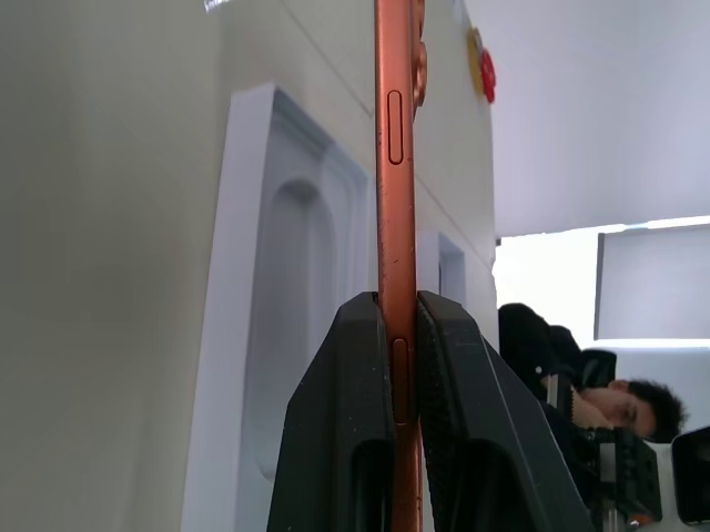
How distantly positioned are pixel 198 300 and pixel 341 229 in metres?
0.108

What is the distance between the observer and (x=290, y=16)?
0.222m

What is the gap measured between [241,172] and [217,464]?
0.103m

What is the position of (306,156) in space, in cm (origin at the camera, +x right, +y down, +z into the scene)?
(-2.4, -5.5, 21.8)

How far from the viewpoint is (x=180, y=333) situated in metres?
0.144

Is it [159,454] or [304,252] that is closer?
[159,454]

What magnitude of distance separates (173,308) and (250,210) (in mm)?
44

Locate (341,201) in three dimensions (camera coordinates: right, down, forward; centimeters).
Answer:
(-0.8, -3.8, 24.7)

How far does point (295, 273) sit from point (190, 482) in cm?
9.5

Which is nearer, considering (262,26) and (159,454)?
(159,454)

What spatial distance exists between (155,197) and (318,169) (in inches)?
4.09

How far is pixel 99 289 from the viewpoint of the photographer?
12.0 centimetres

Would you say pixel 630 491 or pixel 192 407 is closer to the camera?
pixel 192 407

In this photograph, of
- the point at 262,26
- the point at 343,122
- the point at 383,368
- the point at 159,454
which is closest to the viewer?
the point at 383,368

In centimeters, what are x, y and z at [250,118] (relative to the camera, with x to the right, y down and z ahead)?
(-4.1, -5.8, 16.9)

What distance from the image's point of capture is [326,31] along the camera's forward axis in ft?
0.844

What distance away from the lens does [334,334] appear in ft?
0.256

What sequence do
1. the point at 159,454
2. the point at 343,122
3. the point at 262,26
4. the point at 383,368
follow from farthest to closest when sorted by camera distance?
the point at 343,122, the point at 262,26, the point at 159,454, the point at 383,368

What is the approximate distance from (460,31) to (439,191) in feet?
1.032

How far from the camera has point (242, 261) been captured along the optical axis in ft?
0.508

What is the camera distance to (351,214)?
10.10 inches

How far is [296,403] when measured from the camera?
0.067m

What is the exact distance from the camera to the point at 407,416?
84 millimetres
